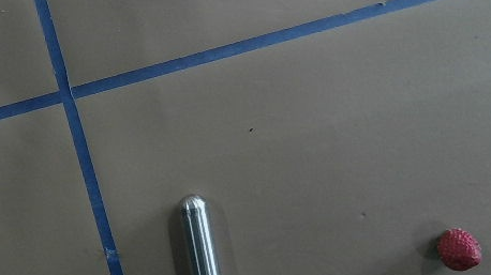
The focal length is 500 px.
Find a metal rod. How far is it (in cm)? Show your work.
Position in the image: (193, 205)
Edges: (192, 267), (217, 263)
Size in the image = √((217 - 192)² + (267 - 263)²) = 25 px
Physical size ≈ 2.0 cm
Depth = focal length · physical size / size in the image = 500 · 2.0 / 25 = 40.0 cm
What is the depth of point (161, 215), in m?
0.40
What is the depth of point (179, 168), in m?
0.40
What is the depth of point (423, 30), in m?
0.40
